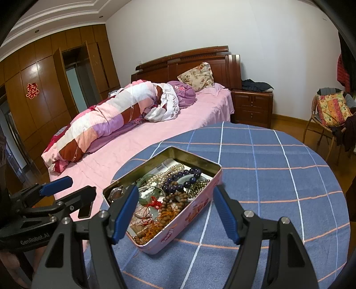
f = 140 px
Estimate how far from the lens the open pink tin located at (196, 207) is. Use millimeters.
Close to 202 mm.

Roughly how much farther back than the surface at (133, 215) is the dark phone located at (86, 210), in millimeters?
Around 193 mm deeper.

Who's closer to the camera, the surface at (193, 103) or the blue checked cloth located at (278, 155)?
It's the blue checked cloth located at (278, 155).

Of the surface at (171, 219) and the surface at (227, 112), which sits deeper in the scene?
The surface at (227, 112), it's more distant.

